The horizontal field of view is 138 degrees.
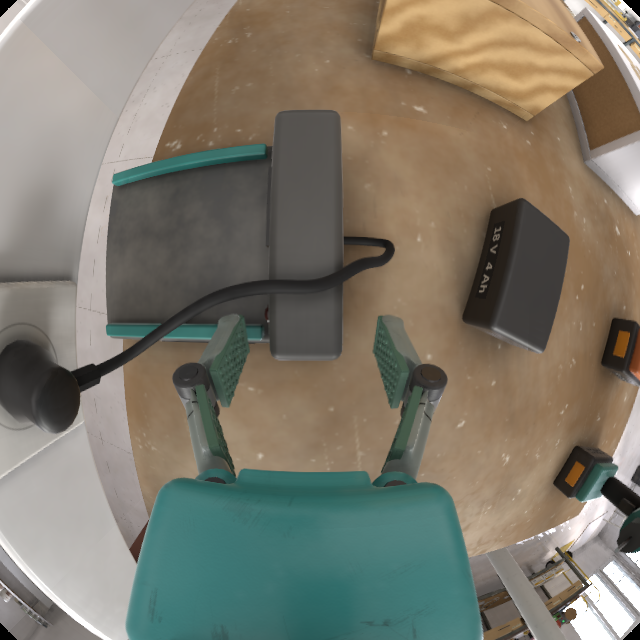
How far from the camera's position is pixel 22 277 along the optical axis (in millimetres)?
64

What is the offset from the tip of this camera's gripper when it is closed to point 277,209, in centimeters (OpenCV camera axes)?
(-1.7, -7.0, -0.7)

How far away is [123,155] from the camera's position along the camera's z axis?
0.956 metres

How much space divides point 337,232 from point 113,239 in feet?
0.624

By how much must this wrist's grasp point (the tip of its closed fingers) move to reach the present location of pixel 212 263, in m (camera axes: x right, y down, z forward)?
(-0.072, -0.052, 0.040)

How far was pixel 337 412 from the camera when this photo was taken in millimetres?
222

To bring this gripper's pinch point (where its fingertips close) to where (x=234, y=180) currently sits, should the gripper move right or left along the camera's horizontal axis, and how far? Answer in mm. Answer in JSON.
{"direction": "left", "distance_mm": 57}

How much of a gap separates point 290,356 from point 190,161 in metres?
0.159

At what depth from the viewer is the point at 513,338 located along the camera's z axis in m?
0.167

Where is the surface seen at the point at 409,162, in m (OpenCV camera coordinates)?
(0.079, -0.138, 0.196)

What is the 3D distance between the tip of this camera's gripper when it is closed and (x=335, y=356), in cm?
1.5

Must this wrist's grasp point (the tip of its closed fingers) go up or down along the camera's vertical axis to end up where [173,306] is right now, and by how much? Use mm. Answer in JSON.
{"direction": "up", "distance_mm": 22}

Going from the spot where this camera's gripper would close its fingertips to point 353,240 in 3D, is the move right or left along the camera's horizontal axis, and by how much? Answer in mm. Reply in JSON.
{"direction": "right", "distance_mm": 29}

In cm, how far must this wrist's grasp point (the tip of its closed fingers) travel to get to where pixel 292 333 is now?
1.1

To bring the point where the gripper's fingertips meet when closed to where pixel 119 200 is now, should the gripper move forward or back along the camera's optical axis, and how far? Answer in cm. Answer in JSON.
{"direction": "forward", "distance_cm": 3.1}

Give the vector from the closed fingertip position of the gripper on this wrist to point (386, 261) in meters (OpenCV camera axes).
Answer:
(0.045, -0.047, 0.017)

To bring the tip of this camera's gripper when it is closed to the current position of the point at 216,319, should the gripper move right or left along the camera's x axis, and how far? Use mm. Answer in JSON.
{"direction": "left", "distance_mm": 69}

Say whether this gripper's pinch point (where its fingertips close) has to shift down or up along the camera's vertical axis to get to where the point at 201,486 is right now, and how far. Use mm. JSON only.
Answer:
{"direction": "down", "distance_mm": 25}

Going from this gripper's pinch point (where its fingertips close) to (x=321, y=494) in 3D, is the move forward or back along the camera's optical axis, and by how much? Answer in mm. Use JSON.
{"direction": "back", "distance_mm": 87}

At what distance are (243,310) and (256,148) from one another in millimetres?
117
